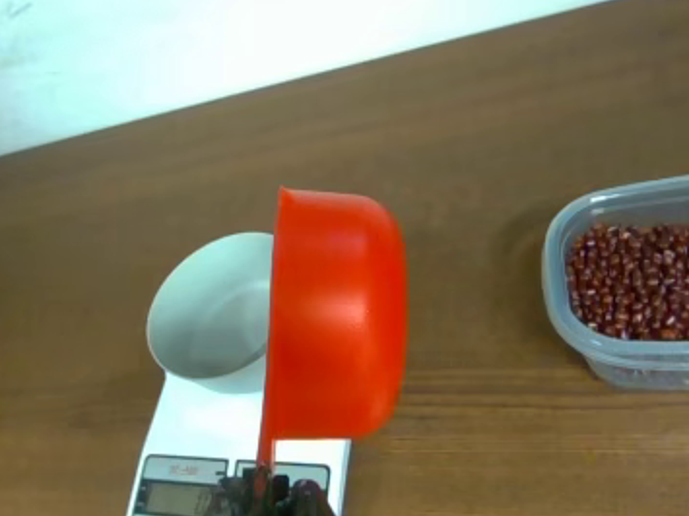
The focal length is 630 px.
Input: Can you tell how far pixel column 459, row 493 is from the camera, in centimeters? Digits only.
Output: 38.1
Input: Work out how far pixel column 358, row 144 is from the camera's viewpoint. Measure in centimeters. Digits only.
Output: 61.5
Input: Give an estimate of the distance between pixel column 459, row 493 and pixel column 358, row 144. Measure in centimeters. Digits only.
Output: 34.7
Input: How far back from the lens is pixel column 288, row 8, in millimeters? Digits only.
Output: 657
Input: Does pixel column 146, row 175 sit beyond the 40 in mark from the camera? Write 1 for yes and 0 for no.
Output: 0
